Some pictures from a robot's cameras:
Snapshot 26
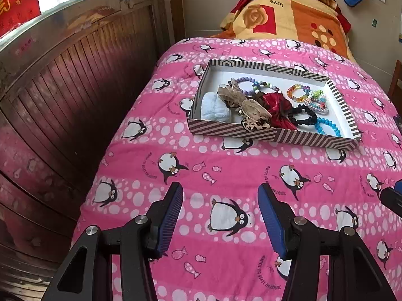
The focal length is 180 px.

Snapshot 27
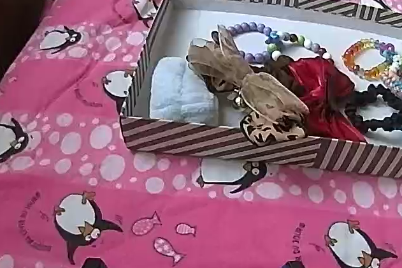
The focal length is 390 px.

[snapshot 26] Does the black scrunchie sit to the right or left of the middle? right
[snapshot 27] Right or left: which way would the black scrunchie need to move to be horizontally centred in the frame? left
